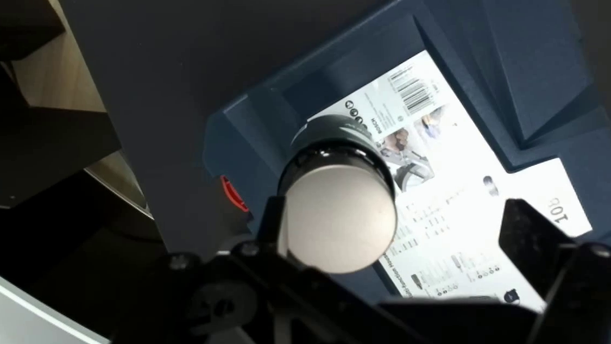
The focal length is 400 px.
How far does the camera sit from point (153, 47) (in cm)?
37.1

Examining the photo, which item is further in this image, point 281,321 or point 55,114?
point 55,114

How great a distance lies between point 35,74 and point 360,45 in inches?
48.95

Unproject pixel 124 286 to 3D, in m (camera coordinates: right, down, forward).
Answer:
(-0.530, 0.335, 1.194)

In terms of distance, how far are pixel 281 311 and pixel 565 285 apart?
0.216ft

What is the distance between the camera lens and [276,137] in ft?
0.965

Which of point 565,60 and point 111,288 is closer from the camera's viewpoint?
point 565,60

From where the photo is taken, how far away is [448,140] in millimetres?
280

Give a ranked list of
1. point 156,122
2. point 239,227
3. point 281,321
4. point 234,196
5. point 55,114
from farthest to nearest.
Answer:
point 55,114
point 239,227
point 156,122
point 234,196
point 281,321

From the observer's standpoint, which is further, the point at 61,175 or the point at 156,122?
the point at 61,175

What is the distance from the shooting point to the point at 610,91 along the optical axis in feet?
0.949

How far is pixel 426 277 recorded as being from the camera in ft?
1.051

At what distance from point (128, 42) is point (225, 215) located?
0.616 feet

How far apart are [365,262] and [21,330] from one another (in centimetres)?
93.6

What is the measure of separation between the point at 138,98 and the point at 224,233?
0.523ft

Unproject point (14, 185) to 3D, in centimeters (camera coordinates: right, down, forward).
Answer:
(-48.7, 2.2, 69.1)

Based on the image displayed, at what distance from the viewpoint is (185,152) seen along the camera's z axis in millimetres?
401

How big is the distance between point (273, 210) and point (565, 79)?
0.229 meters

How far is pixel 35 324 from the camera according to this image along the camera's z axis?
0.822 m

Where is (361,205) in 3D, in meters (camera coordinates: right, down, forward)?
(0.026, 0.015, 0.179)

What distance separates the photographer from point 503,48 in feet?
0.834

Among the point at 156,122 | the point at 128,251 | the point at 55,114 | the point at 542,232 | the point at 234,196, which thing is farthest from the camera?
the point at 128,251

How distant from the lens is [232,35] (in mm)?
360
